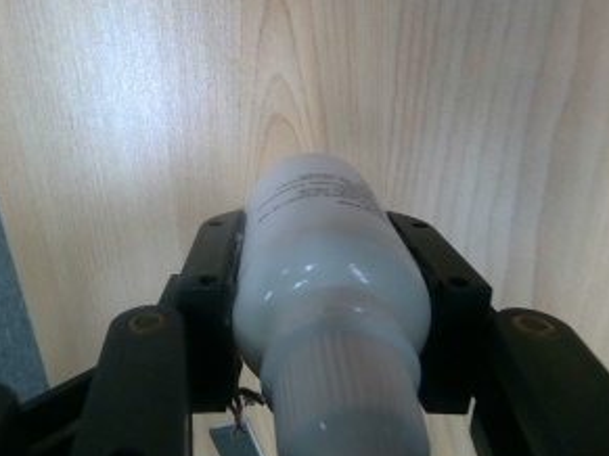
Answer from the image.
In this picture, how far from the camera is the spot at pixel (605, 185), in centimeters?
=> Roughly 20.1 centimeters.
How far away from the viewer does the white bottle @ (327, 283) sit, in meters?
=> Roughly 0.072 meters.
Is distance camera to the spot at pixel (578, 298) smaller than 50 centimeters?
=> Yes.
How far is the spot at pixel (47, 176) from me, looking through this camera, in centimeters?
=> Roughly 18.4 centimeters.
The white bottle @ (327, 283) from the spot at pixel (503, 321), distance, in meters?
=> Roughly 0.029 meters.
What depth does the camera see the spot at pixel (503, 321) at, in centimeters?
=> Roughly 7.5 centimeters.
